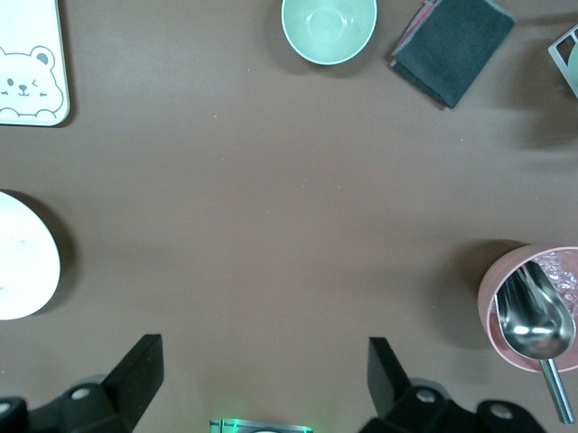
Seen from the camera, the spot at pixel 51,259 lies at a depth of 56.0 cm.
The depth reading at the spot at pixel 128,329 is 61.0 cm.
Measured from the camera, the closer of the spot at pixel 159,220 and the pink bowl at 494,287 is the pink bowl at 494,287.
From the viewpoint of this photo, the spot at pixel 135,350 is 13.2 cm away.
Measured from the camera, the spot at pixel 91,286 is 59.1 cm away.
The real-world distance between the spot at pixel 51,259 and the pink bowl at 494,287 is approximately 67.6 cm.
